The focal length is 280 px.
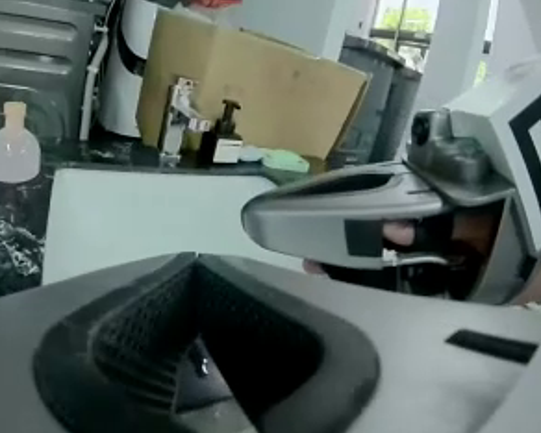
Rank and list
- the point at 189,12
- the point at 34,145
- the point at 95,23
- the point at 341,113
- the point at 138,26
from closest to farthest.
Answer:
the point at 34,145
the point at 95,23
the point at 189,12
the point at 341,113
the point at 138,26

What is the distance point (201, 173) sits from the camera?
54.7 centimetres

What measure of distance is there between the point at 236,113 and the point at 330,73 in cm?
29.4

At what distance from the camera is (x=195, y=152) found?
0.596 m

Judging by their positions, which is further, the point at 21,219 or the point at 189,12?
the point at 189,12

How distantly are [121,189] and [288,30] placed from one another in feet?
3.418

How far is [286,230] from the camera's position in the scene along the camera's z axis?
14.7cm

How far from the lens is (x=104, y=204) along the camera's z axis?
1.200 ft

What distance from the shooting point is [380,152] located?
176.4 cm

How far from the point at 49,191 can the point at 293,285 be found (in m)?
0.374

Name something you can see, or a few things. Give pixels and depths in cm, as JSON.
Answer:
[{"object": "bottle", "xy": [10, 147], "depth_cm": 26.5}]

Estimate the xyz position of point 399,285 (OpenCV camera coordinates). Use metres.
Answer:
(0.069, 0.039, 0.158)

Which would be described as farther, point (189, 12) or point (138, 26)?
point (138, 26)

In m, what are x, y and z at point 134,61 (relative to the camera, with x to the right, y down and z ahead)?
(-0.663, -0.744, 1.121)

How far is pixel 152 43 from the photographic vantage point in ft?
2.517

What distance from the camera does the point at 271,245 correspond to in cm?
15.4

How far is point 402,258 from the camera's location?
14.0 cm

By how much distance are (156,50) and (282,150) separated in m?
0.528
